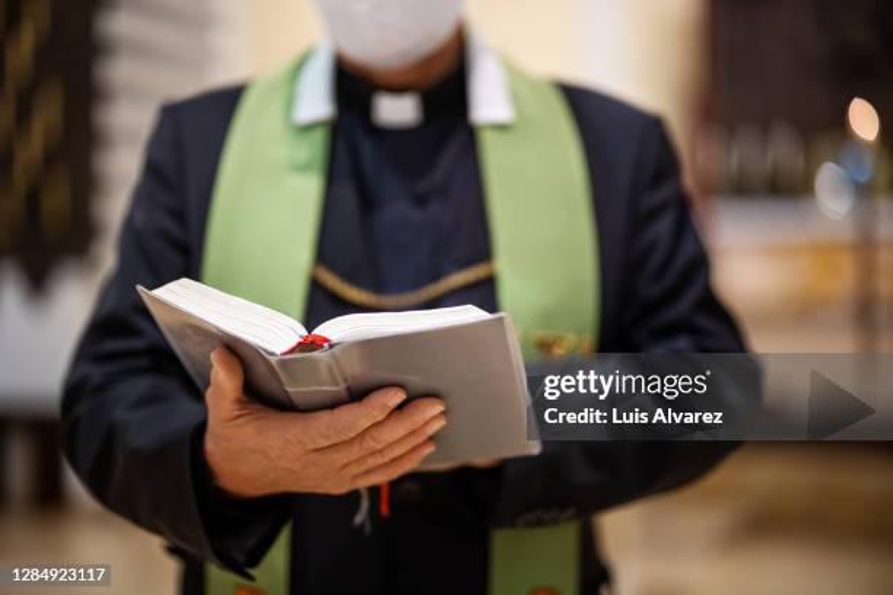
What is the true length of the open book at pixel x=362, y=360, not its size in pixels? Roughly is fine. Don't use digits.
Twenty-eight centimetres
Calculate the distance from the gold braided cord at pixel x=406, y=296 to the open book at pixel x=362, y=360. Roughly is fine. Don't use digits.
Twenty-eight centimetres
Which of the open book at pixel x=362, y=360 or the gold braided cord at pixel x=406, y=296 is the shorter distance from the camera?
The open book
